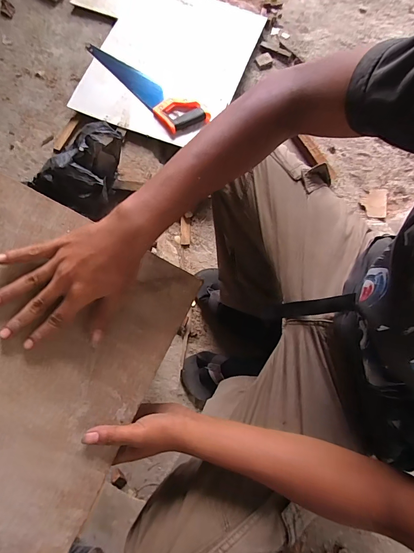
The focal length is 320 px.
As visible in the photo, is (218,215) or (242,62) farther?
(242,62)

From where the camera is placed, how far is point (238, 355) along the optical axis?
0.750 meters

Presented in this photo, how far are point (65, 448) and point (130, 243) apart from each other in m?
0.245

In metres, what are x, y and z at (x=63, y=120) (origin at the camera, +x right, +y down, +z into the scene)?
(-0.426, -0.462, 0.951)

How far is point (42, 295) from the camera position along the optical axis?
1.138ft

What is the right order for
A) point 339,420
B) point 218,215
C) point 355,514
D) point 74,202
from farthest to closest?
1. point 74,202
2. point 218,215
3. point 339,420
4. point 355,514

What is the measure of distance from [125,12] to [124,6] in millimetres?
20

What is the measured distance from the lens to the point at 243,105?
14.08 inches

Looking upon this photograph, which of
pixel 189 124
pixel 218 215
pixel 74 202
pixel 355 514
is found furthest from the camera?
pixel 189 124

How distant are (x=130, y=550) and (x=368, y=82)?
0.582 metres

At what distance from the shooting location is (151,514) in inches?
16.34

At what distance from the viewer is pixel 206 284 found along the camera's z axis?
2.753 ft

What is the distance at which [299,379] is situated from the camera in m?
0.486

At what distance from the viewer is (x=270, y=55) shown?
3.334ft

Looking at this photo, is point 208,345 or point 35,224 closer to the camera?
point 35,224

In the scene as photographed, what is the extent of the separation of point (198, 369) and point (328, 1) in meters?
1.258

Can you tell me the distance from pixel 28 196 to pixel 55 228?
45 millimetres

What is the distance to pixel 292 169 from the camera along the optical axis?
572 millimetres

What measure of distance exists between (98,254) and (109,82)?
0.817 m

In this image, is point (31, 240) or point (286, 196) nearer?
point (31, 240)

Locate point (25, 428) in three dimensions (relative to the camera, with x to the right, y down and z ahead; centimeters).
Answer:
(-20.2, 16.8, 35.6)

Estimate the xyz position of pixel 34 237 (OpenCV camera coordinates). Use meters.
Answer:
(-0.199, -0.044, 0.370)

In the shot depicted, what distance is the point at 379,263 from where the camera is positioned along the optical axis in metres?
0.424
